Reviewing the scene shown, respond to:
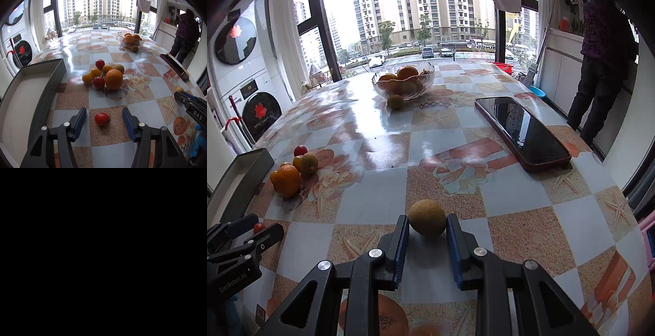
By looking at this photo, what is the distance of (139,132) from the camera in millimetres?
67

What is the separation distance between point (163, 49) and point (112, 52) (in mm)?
356

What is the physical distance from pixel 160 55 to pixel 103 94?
1.049 feet

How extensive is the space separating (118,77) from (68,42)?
0.38m

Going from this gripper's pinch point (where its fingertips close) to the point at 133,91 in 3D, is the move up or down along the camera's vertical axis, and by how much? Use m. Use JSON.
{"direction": "up", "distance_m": 0.028}

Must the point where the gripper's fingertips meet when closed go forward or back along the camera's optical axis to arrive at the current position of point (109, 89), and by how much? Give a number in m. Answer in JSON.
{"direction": "forward", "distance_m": 0.025}

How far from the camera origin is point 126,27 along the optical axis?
2.38 meters

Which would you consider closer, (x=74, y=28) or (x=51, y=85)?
(x=51, y=85)

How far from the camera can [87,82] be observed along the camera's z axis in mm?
154

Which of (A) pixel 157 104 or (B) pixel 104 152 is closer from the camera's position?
(B) pixel 104 152

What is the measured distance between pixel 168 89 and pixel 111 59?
7.20 inches

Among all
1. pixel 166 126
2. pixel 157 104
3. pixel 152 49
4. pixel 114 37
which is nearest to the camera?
pixel 166 126

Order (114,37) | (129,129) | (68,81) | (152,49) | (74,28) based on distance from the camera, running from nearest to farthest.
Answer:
(129,129) → (68,81) → (152,49) → (114,37) → (74,28)

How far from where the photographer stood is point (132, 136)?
67 millimetres

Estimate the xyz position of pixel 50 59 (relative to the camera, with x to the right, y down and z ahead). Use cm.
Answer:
(-20.8, -11.2, 24.1)

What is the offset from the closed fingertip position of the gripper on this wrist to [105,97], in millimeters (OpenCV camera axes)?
(2, -19, 13)

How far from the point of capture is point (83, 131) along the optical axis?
0.341ft

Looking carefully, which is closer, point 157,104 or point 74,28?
point 157,104

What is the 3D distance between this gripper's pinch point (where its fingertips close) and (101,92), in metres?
0.03

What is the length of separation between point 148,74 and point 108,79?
12.4 centimetres

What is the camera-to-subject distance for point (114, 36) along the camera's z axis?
397 millimetres

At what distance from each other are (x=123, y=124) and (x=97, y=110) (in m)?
0.05

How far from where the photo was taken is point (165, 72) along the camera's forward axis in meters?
0.20

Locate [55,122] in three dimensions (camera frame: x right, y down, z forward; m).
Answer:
(-0.082, 0.058, 0.108)

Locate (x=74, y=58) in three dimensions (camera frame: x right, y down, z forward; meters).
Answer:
(-0.095, -0.097, 0.231)

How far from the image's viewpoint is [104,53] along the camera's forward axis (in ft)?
0.81

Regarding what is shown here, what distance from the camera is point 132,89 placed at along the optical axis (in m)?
0.15
